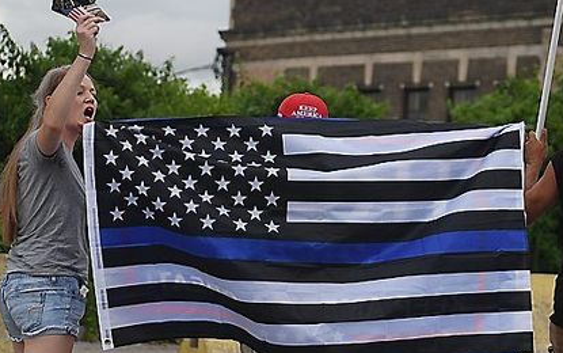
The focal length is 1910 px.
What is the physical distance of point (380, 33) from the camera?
57.6 meters

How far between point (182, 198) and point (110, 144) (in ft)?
1.15

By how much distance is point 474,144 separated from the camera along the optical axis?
7.73 meters

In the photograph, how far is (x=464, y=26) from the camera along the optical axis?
5523 cm

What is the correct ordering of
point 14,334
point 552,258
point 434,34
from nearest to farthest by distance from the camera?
point 14,334, point 552,258, point 434,34

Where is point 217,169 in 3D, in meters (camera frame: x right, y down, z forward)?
(-0.25, -0.03, 7.50)

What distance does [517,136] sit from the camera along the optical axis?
772 centimetres

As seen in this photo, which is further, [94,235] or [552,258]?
[552,258]

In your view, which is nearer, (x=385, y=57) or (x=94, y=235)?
(x=94, y=235)

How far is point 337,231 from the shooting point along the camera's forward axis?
24.6 feet

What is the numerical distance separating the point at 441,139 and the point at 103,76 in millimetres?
13767

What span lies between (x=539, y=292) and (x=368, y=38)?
43054 millimetres

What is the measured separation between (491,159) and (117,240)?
60.9 inches

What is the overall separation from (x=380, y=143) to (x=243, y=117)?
56cm

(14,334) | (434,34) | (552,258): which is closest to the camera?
(14,334)

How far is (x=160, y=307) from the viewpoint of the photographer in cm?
748

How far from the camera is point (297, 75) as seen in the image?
5872cm

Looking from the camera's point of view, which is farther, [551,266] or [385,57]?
[385,57]

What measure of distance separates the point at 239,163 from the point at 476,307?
1.11m

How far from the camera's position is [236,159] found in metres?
7.50

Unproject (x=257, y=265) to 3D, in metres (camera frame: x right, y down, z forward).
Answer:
(-0.09, 0.34, 7.42)

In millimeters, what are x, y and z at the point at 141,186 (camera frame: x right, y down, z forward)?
(-544, 39, 7464)

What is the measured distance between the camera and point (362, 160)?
7554 mm
